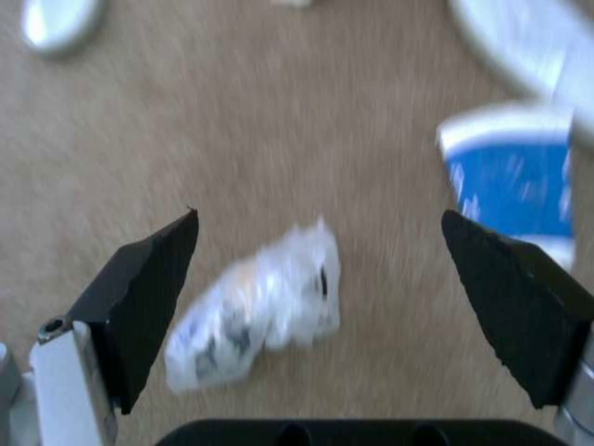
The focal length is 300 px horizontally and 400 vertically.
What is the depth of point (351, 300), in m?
0.284
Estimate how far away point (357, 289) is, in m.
0.286
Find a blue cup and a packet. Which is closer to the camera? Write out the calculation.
Blue cup: at (514, 186), depth ≈ 27.2 cm
Packet: at (260, 316), depth ≈ 23.1 cm
Comparison: 23.1 < 27.2
Answer: packet
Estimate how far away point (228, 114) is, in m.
0.357
